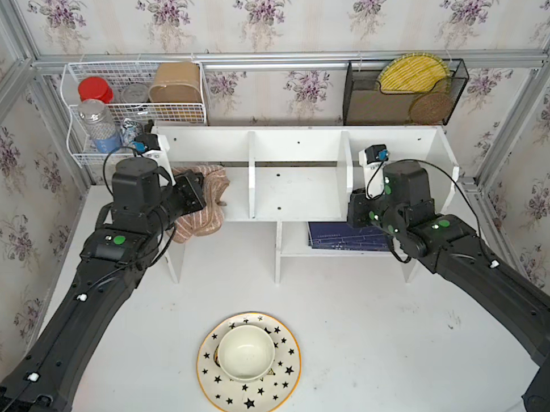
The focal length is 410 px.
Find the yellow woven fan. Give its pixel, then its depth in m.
(413, 72), 0.960 m
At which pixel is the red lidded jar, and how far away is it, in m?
(95, 87), 0.934 m
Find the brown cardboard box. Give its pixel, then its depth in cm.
(176, 82), 88.5 cm
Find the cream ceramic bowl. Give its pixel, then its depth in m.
(246, 352), 0.872 m
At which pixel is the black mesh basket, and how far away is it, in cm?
(363, 101), 98.4 cm
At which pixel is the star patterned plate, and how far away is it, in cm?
(268, 394), 82.8 cm
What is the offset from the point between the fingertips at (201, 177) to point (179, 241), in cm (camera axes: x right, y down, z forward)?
-4.5, 12.0, 1.6
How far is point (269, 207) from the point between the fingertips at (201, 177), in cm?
15.4
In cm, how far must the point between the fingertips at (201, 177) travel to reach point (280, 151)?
19.3
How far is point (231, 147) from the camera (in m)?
0.869
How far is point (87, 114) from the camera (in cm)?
86.0
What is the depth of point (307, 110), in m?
1.104
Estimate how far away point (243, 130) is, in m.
0.826
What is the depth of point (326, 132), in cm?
83.1
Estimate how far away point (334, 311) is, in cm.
96.7
